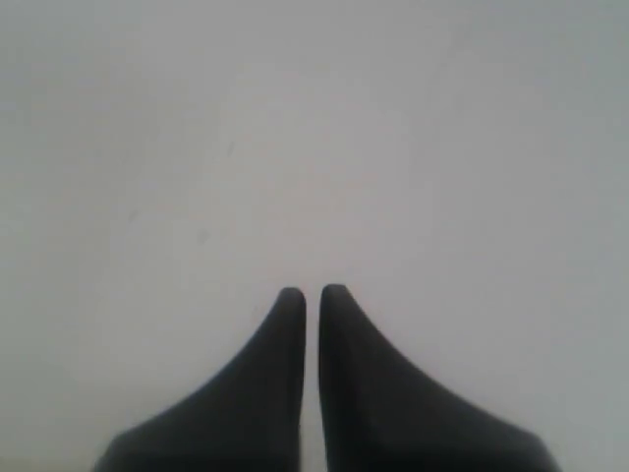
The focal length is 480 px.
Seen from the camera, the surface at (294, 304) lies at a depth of 0.104 meters.
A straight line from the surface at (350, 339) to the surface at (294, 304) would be 0.020 meters long.
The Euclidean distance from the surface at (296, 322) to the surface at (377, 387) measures 0.029 meters.
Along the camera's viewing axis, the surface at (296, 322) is 0.097 meters out.
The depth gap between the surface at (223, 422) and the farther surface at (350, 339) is 0.028 meters.
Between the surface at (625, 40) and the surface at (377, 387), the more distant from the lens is the surface at (625, 40).
